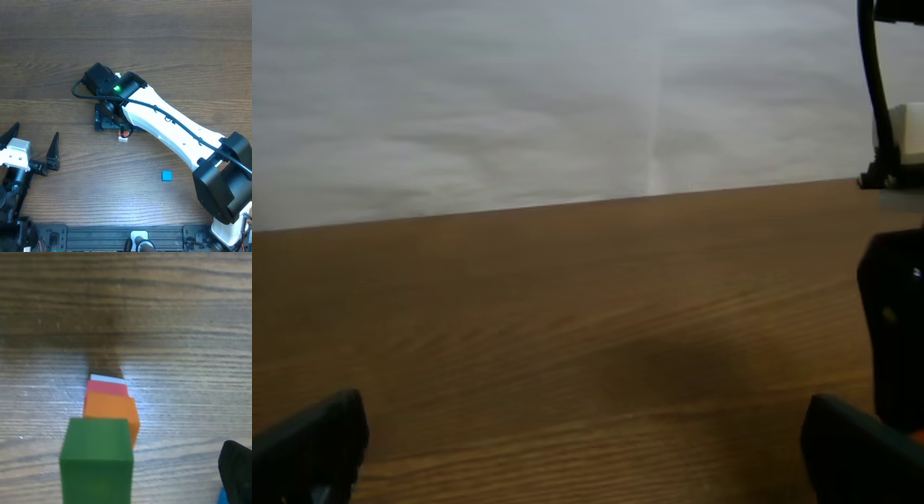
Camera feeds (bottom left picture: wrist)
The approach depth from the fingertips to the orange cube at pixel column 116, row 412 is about 1.5 centimeters.
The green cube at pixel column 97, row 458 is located 2.4 centimeters from the end effector's fingertips.
